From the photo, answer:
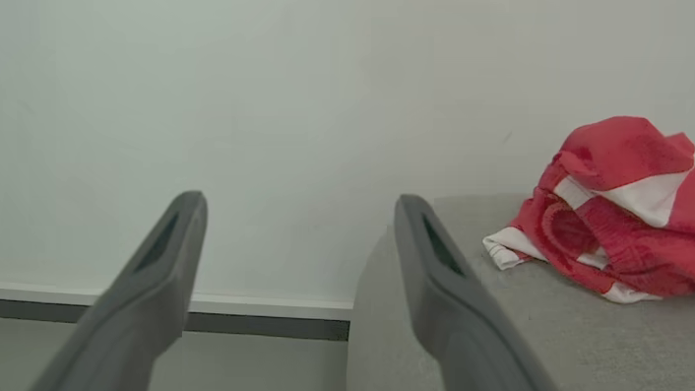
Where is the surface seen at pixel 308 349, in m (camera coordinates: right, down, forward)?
(-0.062, 0.236, 0.743)

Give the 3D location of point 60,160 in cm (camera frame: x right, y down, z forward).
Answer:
(-38.1, -4.7, 60.3)

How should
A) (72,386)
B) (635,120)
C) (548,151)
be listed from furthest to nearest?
(548,151), (635,120), (72,386)

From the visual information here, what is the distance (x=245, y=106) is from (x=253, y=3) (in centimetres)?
12.2

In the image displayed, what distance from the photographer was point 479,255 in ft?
1.28

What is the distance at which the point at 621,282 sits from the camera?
0.33m

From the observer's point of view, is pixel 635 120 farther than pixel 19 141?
No

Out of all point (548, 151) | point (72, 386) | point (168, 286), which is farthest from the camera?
point (548, 151)

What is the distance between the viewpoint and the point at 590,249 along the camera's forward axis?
0.35 metres

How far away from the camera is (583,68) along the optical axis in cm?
56.7

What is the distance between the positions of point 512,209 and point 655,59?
28.6 cm

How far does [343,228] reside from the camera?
665mm

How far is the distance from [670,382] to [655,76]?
423 millimetres

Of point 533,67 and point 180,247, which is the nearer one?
point 180,247

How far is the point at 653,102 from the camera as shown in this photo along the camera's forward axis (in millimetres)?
589

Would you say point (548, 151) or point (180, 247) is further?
point (548, 151)

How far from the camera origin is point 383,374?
36.9cm

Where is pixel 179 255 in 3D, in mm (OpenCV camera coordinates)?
(-32, 11, 89)

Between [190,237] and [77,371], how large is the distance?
3.6cm

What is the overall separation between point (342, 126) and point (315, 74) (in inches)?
2.86

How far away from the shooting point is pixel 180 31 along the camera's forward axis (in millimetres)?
531

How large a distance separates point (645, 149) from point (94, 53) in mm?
555

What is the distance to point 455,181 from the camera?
63.5 centimetres
